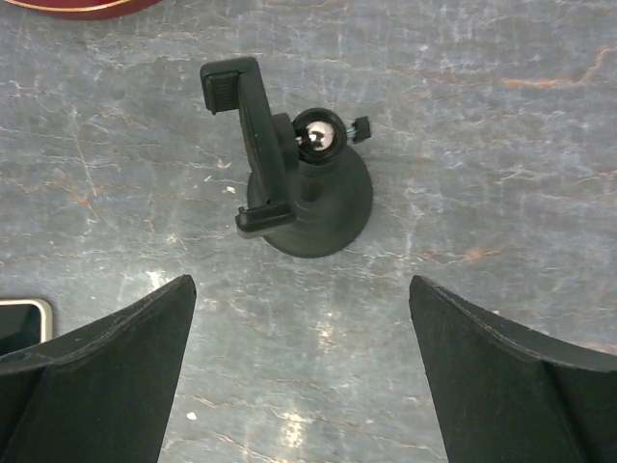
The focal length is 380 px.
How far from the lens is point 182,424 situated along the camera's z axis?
0.329m

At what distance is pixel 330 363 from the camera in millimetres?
336

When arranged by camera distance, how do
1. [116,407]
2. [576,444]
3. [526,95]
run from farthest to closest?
[526,95]
[116,407]
[576,444]

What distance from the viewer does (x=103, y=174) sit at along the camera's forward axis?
0.341m

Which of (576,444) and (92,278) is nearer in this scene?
(576,444)

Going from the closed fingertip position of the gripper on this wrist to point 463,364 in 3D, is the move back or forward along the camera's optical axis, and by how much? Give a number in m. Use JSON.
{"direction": "back", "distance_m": 0.050}

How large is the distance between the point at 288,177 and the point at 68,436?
113 mm

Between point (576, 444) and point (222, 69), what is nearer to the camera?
point (576, 444)

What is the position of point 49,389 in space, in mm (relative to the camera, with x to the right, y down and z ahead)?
(-45, 27, 65)

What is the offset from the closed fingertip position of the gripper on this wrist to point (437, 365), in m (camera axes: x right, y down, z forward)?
(0.043, 0.021, -0.031)

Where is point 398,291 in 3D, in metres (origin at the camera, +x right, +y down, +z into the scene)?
(0.083, 0.054, 0.341)

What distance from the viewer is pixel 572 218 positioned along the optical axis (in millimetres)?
349

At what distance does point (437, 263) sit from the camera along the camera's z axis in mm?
344

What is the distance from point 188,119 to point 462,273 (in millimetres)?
288

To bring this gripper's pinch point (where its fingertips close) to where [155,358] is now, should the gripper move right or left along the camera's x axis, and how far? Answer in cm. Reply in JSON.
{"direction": "left", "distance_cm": 4.3}

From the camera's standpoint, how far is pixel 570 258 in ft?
1.138

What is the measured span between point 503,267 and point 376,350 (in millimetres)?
140

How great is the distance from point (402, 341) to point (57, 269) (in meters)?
0.317

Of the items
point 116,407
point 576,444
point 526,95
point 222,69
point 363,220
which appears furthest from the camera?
point 526,95

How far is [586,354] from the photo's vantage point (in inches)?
2.89

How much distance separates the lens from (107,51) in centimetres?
34.9

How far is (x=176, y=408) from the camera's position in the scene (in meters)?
0.330

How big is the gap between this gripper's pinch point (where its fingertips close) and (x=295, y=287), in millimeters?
193

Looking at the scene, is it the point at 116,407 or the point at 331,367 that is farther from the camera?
the point at 331,367

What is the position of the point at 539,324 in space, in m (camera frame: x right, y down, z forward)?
(0.213, 0.085, 0.343)

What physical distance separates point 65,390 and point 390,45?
37.4 centimetres

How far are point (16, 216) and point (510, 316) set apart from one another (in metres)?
0.458
